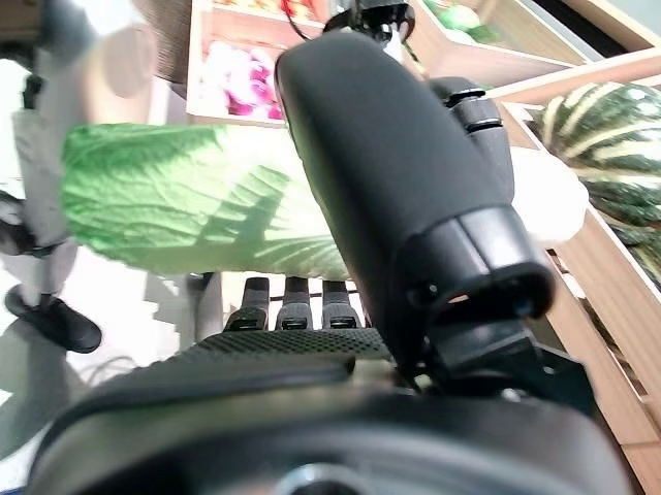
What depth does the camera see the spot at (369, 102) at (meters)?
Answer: The spot at (369, 102) sits about 0.069 m away.
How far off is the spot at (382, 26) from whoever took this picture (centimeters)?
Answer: The camera is 23.4 cm from the spot at (382, 26).
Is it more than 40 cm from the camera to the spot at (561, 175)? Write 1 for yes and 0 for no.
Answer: 0
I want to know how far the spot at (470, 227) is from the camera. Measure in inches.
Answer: Roughly 2.1 in from the viewpoint.
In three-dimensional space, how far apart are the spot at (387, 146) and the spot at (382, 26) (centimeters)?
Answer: The distance is about 22.4 cm.
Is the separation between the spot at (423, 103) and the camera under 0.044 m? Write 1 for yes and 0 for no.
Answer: 0
